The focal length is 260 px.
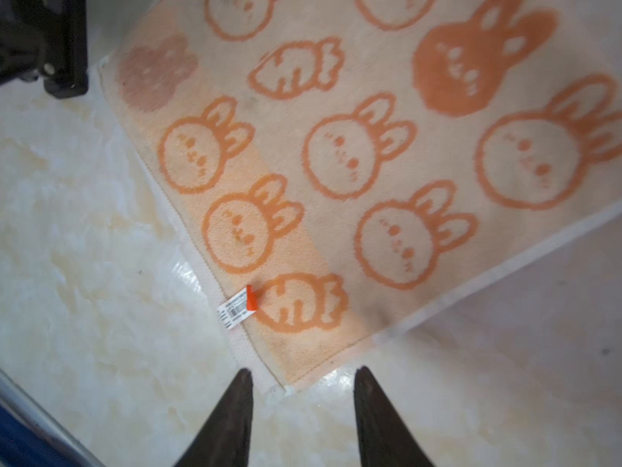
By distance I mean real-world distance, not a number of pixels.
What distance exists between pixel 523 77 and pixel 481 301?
0.118 meters

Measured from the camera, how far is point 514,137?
0.148 m

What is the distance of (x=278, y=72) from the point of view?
0.168 m

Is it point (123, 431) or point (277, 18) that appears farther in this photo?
point (123, 431)

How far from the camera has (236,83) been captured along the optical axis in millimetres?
173

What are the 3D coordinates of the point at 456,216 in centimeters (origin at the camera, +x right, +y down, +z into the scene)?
(8.4, -0.9, 15.3)

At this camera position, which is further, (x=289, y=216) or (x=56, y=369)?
(x=56, y=369)

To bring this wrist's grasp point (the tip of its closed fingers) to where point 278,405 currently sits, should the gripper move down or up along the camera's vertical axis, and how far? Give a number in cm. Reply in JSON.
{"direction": "down", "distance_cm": 5.7}

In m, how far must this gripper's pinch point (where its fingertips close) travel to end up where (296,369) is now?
0.084

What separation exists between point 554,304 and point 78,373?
32.8 cm

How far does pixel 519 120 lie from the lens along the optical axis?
147 mm

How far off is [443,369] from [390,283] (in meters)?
0.055

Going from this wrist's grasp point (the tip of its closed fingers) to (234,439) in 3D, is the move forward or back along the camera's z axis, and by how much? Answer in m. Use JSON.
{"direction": "back", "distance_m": 0.024}

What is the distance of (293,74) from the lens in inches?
6.55

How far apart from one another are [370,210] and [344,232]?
0.020 meters

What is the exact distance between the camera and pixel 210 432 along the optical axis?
6.5 cm

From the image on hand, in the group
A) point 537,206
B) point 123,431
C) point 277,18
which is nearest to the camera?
point 537,206

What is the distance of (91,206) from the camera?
7.66 inches

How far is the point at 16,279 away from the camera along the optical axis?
20.8cm

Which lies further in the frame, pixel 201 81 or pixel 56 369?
pixel 56 369

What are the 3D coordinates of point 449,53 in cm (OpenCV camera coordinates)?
(7.8, -9.6, 15.2)

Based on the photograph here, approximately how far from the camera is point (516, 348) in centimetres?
15.1

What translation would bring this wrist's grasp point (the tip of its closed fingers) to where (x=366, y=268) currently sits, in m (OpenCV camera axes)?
(0.038, -0.030, 0.068)

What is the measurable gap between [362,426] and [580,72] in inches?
7.66

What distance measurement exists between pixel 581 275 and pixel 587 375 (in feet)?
0.166

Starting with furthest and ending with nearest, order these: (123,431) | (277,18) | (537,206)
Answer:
(123,431) > (277,18) > (537,206)

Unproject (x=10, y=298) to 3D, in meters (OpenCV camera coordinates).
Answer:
(-0.253, 0.051, 0.209)
